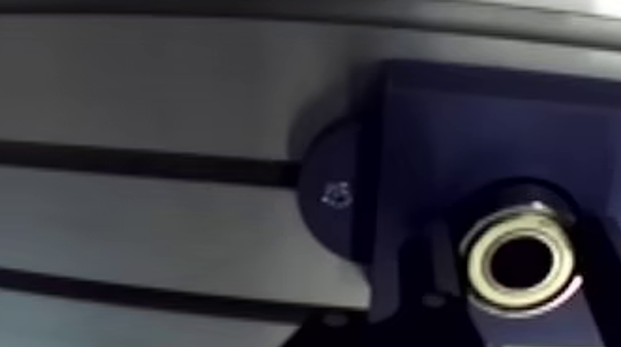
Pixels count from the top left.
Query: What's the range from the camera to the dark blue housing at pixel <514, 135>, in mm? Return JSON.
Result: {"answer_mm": 169}
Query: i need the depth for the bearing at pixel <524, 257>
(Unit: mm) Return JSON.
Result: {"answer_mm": 175}
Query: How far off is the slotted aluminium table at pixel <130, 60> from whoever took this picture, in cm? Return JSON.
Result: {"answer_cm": 19.9}
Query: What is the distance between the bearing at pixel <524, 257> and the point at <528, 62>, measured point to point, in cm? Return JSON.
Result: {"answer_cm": 5.2}
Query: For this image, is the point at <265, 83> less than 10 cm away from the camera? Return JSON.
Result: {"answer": false}
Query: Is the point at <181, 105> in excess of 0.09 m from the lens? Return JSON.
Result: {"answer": true}
